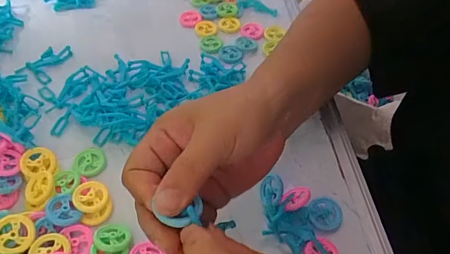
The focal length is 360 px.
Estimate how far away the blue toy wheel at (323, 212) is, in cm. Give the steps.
Edge pixels: (307, 214), (343, 214)
True size ≈ 3.1 cm
Apparent size = 343 - 307 = 36 px
Distance from the camera = focal length · true size / apparent size = 360 · 3.1 / 36 = 31.0 cm
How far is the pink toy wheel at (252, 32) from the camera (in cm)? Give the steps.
Edge pixels: (240, 31), (264, 31)
True size ≈ 3.2 cm
Apparent size = 264 - 240 = 24 px
Distance from the camera = focal length · true size / apparent size = 360 · 3.2 / 24 = 48.0 cm
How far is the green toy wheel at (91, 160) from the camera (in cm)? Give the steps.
Edge pixels: (73, 163), (106, 163)
True size ≈ 3.2 cm
Apparent size = 106 - 73 = 33 px
Distance from the camera = focal length · true size / apparent size = 360 · 3.2 / 33 = 34.9 cm
